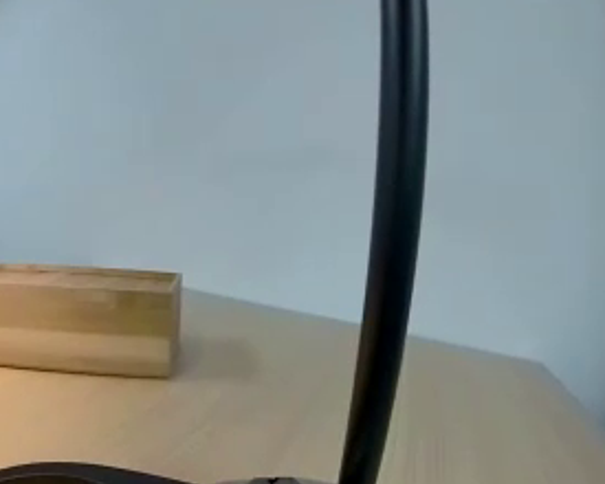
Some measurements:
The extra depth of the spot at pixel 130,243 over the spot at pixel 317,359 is 34.5 cm.
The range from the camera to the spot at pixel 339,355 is 45.1 cm.
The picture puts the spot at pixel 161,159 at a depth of 73.9 cm.
